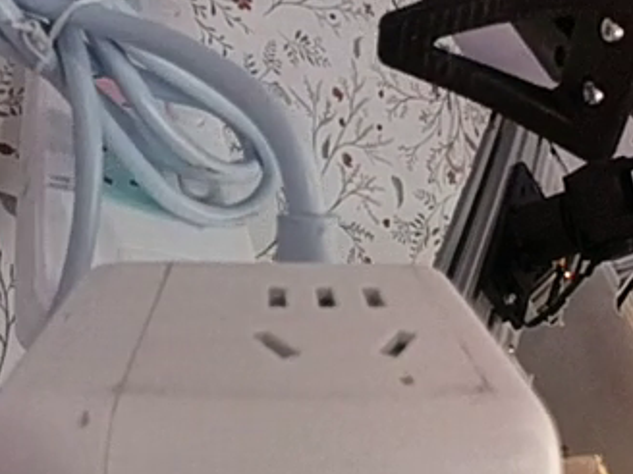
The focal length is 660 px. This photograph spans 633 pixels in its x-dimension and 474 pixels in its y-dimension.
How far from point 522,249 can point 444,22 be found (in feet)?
1.596

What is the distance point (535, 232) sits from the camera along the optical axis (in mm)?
610

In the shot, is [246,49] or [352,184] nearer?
[246,49]

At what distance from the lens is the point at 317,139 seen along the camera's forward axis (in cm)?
47.5

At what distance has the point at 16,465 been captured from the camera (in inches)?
2.10

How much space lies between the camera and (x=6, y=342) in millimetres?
276

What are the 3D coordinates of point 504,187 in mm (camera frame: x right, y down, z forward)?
(196, -51, 667)

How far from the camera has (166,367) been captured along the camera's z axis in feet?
0.215

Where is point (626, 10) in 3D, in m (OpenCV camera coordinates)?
(0.082, -0.059, 0.154)

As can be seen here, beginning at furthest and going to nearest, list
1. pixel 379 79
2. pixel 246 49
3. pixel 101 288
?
pixel 379 79
pixel 246 49
pixel 101 288

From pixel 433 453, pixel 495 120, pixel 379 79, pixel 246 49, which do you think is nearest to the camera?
pixel 433 453

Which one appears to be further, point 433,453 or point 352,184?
point 352,184

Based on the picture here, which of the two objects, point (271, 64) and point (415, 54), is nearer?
point (415, 54)

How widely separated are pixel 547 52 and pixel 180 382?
20.7cm

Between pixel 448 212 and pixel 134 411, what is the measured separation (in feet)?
1.751

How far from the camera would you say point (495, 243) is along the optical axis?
0.618 metres

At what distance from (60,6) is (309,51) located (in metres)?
0.376

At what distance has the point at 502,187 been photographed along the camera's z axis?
66.3cm

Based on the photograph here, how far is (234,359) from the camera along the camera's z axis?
68mm

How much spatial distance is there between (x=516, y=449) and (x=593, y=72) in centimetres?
14.6

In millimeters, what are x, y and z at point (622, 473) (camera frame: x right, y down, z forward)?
(383, 287, 721)

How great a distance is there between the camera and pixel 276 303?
8.3 cm
